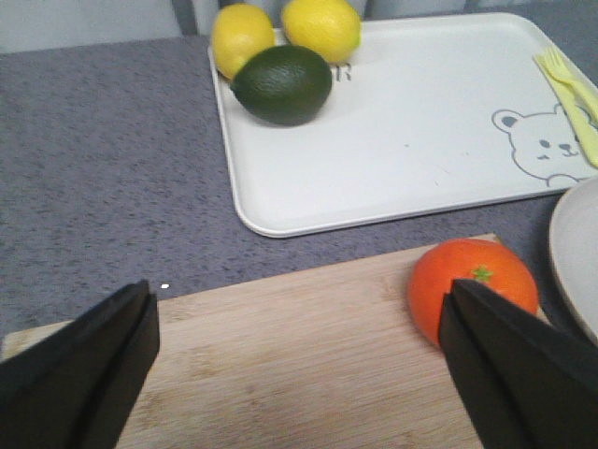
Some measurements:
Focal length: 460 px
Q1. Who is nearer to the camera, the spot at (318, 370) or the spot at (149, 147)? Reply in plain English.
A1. For the spot at (318, 370) versus the spot at (149, 147), closer to the camera is the spot at (318, 370).

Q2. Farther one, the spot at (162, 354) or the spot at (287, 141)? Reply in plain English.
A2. Of the spot at (162, 354) and the spot at (287, 141), the more distant from the viewpoint is the spot at (287, 141).

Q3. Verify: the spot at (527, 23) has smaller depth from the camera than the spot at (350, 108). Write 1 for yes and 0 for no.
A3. 0

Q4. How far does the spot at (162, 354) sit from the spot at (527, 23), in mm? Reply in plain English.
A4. The vector from the spot at (527, 23) to the spot at (162, 354) has a length of 528 millimeters.

